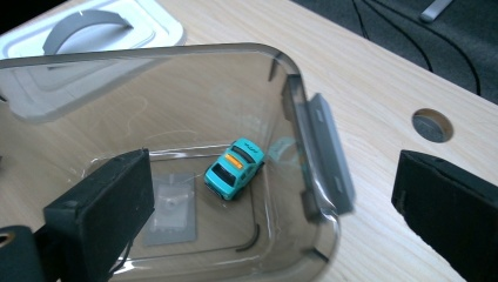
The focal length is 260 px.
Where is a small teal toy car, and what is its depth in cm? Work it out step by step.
Pixel: (229, 174)
Edge pixels: (213, 191), (255, 144)
Apparent span = √((255 - 213)² + (191 - 144)²) = 63 px
Real span ≈ 6.2 cm
Depth = focal length · real span / apparent span = 260 · 6.2 / 63 = 25.6 cm
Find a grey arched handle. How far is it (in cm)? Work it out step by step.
Pixel: (87, 18)
Edge pixels: (46, 39), (118, 15)
Apparent span = √((118 - 46)² + (39 - 15)²) = 76 px
Real span ≈ 9.6 cm
Depth = focal length · real span / apparent span = 260 · 9.6 / 76 = 32.8 cm
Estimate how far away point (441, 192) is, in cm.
6.8
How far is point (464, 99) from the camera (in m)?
0.34
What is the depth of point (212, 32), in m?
0.39
